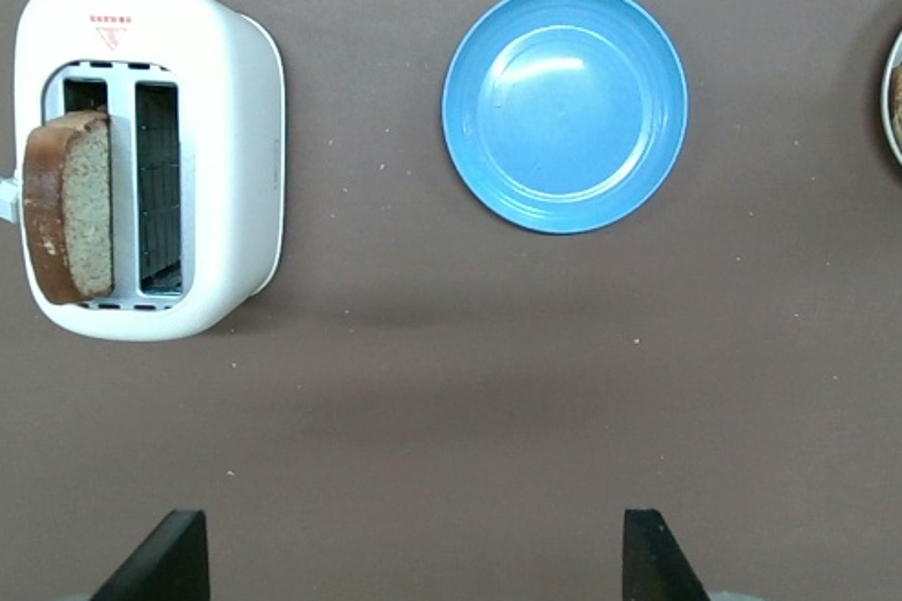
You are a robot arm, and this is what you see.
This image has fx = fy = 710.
Would a gripper starting at the right edge of the image have less or more risk of hitting the toaster than one at the left edge?
less
From which side should air be blown at the toaster to move it toward the photo's middle, left or right?
left
